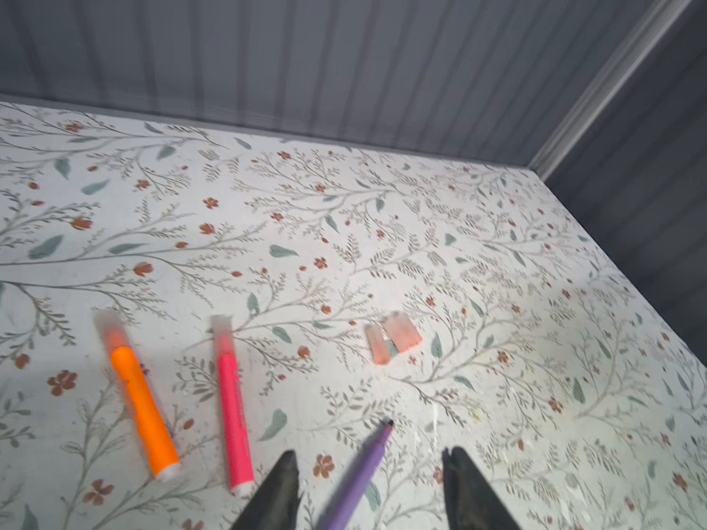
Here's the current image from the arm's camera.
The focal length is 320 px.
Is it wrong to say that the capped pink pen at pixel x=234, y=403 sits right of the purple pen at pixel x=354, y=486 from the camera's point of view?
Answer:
yes
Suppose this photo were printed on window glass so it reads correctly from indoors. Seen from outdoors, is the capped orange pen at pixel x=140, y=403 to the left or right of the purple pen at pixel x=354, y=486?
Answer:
right
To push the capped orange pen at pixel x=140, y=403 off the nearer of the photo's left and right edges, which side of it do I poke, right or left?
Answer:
right
